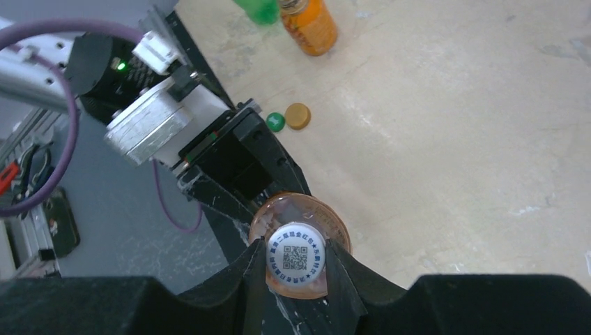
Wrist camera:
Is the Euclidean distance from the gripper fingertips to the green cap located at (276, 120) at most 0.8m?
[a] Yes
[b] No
a
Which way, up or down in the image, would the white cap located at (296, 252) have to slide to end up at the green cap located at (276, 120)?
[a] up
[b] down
a
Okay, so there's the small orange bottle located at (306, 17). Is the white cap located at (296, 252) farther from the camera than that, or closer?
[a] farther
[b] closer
b
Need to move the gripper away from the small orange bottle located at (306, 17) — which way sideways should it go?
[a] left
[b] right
a
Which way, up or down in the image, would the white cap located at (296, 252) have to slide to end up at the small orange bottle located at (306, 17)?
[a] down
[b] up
b
